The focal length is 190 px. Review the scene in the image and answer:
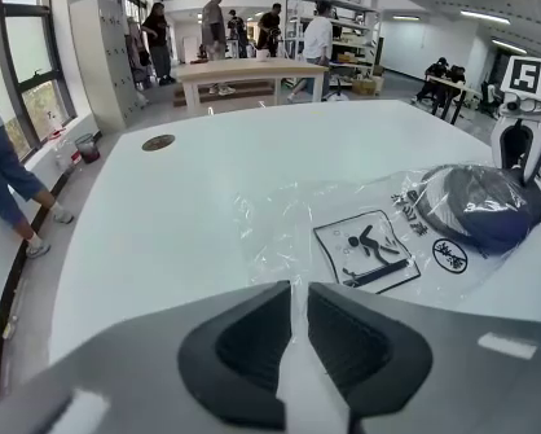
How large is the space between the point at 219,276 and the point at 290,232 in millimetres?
73

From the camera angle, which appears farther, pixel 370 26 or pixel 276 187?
pixel 370 26

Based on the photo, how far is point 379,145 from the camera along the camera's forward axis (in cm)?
29.2

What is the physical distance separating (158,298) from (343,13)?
5160 mm

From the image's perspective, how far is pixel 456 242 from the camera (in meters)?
0.15

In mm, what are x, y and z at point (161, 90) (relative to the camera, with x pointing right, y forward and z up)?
(-2507, 3538, 2690)

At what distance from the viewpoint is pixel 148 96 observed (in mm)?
3364

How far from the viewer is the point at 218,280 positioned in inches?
5.98

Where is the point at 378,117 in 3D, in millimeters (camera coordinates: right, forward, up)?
(259, 387, 238)

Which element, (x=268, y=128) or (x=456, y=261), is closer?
(x=456, y=261)

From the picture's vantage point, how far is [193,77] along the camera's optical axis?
95.8cm

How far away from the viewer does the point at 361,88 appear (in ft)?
10.84

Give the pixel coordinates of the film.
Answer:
[309, 223]

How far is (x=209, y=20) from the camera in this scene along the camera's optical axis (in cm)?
191.2

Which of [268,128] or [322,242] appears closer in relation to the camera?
[322,242]

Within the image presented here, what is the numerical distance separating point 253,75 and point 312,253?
1.29m

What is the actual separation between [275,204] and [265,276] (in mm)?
81

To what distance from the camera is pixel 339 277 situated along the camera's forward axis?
0.497 ft
